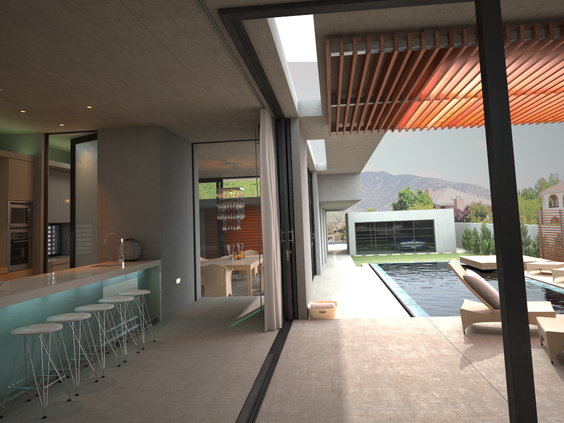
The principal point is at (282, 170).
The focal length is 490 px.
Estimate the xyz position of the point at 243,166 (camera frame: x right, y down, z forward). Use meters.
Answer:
(-1.07, -0.11, 13.54)

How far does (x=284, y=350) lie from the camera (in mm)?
5403

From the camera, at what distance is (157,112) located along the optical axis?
6650mm

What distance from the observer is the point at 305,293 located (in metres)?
7.05

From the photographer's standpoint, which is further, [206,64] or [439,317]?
[439,317]

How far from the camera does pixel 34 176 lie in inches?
301

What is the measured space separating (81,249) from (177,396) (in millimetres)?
4659

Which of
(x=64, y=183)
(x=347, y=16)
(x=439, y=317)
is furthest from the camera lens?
(x=64, y=183)

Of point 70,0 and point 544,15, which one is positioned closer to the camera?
point 70,0

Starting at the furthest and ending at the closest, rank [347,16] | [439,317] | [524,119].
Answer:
[524,119]
[439,317]
[347,16]

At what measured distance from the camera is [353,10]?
355 cm

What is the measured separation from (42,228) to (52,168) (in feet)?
4.61

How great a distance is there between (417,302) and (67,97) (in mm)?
7492

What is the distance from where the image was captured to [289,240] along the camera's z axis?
23.0 ft

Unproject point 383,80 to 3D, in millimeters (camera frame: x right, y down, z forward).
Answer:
(1020, -913, 4911)

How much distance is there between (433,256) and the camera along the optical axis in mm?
28362

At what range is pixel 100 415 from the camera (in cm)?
367

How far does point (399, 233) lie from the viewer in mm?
31897

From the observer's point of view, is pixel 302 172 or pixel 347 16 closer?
pixel 347 16

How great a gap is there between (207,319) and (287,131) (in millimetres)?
3027

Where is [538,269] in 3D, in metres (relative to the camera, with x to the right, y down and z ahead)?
(7.56, 2.92, 14.35)

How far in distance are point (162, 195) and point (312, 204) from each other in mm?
8497

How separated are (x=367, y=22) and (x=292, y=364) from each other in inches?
130
